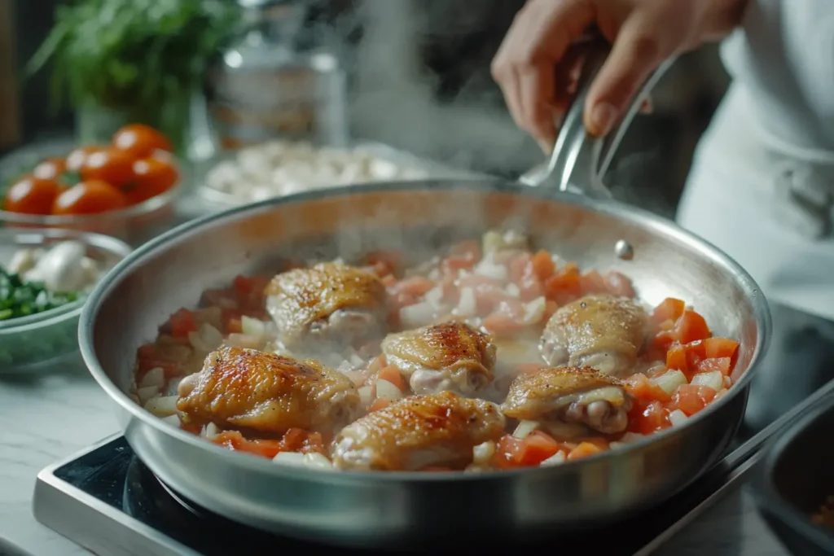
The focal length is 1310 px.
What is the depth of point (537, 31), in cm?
63.3
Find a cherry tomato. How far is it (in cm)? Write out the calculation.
Pixel: (89, 199)
Edge pixels: (53, 204), (124, 195)
Apparent size = √((124 − 53)² + (204 − 195)²) = 72 px
True size ≈ 4.1 cm
Depth = focal length × true size ÷ apparent size = 1310 × 4.1 ÷ 72 = 74.6 cm
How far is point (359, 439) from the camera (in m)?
0.466
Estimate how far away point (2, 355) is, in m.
0.580
